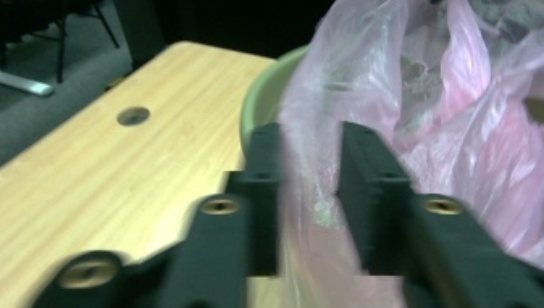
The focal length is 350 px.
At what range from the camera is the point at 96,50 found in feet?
6.875

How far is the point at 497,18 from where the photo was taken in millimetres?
229

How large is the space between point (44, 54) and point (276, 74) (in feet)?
7.493

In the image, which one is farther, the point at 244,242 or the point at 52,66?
the point at 52,66

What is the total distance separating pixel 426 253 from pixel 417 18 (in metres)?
0.217

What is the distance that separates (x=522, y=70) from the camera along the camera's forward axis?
0.217 m

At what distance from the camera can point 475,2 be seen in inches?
9.29

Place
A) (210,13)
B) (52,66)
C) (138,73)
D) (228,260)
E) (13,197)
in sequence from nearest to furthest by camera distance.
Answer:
(228,260), (13,197), (138,73), (210,13), (52,66)

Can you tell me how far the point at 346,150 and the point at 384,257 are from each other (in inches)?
1.19

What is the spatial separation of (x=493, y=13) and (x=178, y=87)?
0.486 metres

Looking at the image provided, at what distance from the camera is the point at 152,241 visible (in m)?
0.384

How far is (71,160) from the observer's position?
0.479m

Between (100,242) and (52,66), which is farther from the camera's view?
(52,66)

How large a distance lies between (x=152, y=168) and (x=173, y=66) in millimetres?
266

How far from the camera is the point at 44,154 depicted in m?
0.488

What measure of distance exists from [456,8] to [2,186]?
0.529 metres

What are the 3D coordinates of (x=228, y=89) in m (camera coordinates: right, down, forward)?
(-0.074, -0.110, 0.600)

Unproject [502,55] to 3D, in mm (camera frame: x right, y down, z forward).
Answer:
(151, -65, 222)

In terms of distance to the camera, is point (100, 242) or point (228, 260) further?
point (100, 242)

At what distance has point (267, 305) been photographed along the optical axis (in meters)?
0.331

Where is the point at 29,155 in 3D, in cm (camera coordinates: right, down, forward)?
(-33.1, 0.2, 48.7)

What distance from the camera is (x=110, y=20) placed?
7.616 ft

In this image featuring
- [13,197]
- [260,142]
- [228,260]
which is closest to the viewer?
[228,260]
